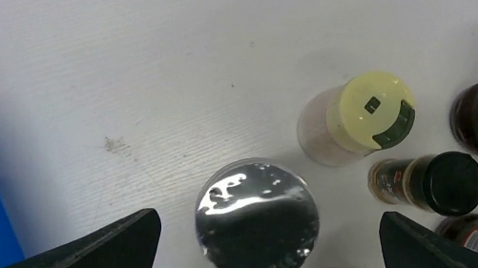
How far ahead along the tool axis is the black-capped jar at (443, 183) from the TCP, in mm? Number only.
58

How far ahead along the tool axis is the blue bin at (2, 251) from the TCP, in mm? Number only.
42

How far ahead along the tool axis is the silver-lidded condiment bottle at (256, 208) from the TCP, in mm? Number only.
11

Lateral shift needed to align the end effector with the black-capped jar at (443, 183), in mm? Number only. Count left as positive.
-102

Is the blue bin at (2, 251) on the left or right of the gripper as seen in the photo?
left

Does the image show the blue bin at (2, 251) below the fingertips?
yes

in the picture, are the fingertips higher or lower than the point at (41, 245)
higher

